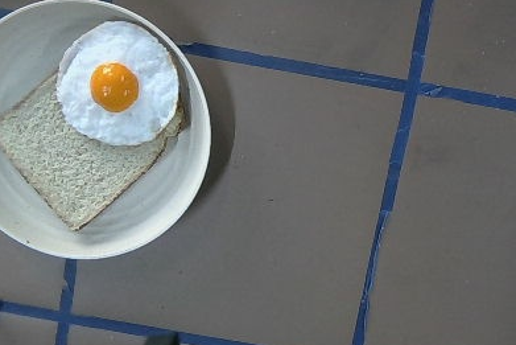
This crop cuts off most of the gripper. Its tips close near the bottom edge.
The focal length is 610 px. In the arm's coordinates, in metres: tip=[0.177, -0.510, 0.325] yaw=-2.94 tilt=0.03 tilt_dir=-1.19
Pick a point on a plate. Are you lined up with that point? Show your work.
Plate: at (20, 49)
Where the gripper would land: (336, 158)
Error right in the picture ≈ -0.241 m
Error up in the picture ≈ 0.094 m
Picture right, in the arm's axes = (cos(yaw), sin(yaw)) = (cos(-2.94), sin(-2.94)) = (-0.980, -0.200)
Picture up, in the arm's axes = (-sin(yaw), cos(yaw)) = (0.200, -0.980)
Move = error right × picture right + error up × picture up = -0.241 × (-0.980, -0.200) + 0.094 × (0.200, -0.980) = (0.255, -0.044) m
Goal = tip + move = (0.177, -0.510) + (0.255, -0.044) = (0.432, -0.554) m
Length of the move = √(0.255² + (-0.044)²) = 0.259 m
Lined up (within 0.02 m)? 0.259 ≥ 0.02, so no
